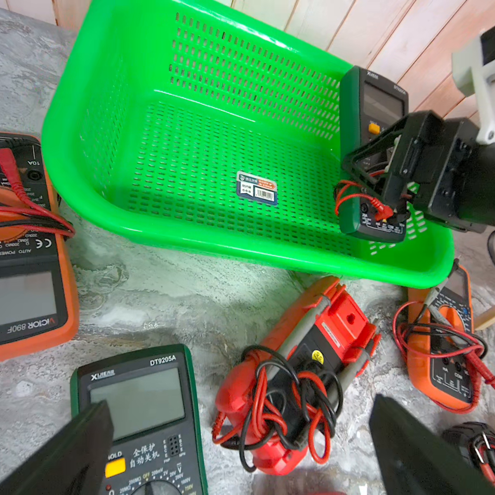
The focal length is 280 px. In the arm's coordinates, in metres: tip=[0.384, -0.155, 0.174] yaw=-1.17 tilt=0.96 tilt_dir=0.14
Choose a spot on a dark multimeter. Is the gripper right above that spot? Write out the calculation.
Dark multimeter: pixel (144, 382)
Spot straight below the gripper: (178, 402)
Offset right in the picture ~ -0.026 m
Offset up in the picture ~ 0.013 m
Picture right, in the arm's axes = (cos(yaw), sin(yaw)) = (cos(-1.17), sin(-1.17)) = (0.390, -0.921)
Picture up, in the arm's axes = (-sin(yaw), cos(yaw)) = (0.921, 0.390)
Move = offset right * picture right + offset up * picture up = -0.026 * (0.390, -0.921) + 0.013 * (0.921, 0.390) = (0.002, 0.029) m
Goal = tip + move = (0.384, -0.155) + (0.002, 0.029) = (0.386, -0.126) m
Distance to move = sqrt(0.002**2 + 0.029**2) = 0.029 m
Lined up (within 0.02 m)? 0.029 >= 0.02, so no
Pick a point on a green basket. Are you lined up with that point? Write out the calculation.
Green basket: pixel (194, 97)
Spot straight below the gripper: (178, 402)
Offset right in the picture ~ -0.011 m, after correcting for the viewing angle (in raw pixels, the point is right of the landing spot)
Offset up in the picture ~ 0.324 m
Picture right, in the arm's axes = (cos(yaw), sin(yaw)) = (cos(-1.17), sin(-1.17)) = (0.390, -0.921)
Picture up, in the arm's axes = (-sin(yaw), cos(yaw)) = (0.921, 0.390)
Move = offset right * picture right + offset up * picture up = -0.011 * (0.390, -0.921) + 0.324 * (0.921, 0.390) = (0.294, 0.136) m
Goal = tip + move = (0.384, -0.155) + (0.294, 0.136) = (0.678, -0.019) m
Distance to move = sqrt(0.294**2 + 0.136**2) = 0.324 m
Lined up (within 0.02 m)? 0.324 >= 0.02, so no
